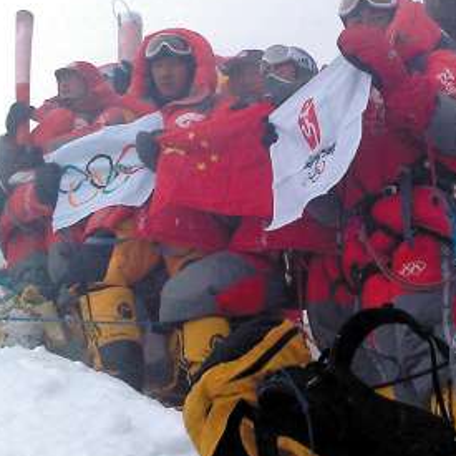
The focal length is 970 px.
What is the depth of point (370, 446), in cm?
203.7
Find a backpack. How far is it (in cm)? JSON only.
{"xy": [337, 446], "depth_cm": 204.2}
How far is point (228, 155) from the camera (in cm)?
374.6
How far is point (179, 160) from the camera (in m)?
3.812
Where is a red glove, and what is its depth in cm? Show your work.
Pixel: (373, 55)
Endpoints: (344, 30), (402, 83)
Size in the image = √((402 − 344)² + (83 − 30)²) = 79 px
Physical size ≈ 23.7 cm
Depth = focal length × physical size ÷ size in the image = 970 × 23.7 ÷ 79 = 291.0 cm
